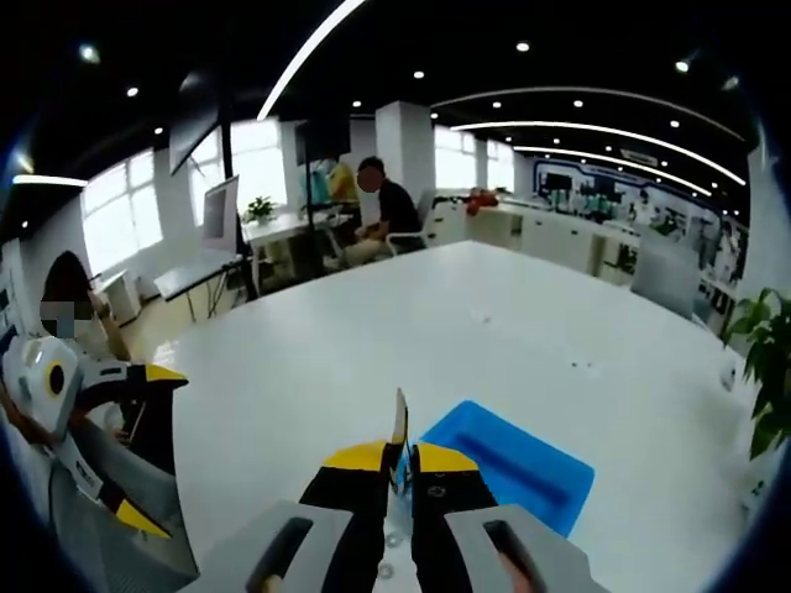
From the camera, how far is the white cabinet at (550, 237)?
roughly 2.193 meters
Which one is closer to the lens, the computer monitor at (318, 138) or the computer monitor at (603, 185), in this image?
the computer monitor at (318, 138)
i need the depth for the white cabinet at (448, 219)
roughly 3.186 meters
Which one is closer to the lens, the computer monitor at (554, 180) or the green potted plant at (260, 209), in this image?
the green potted plant
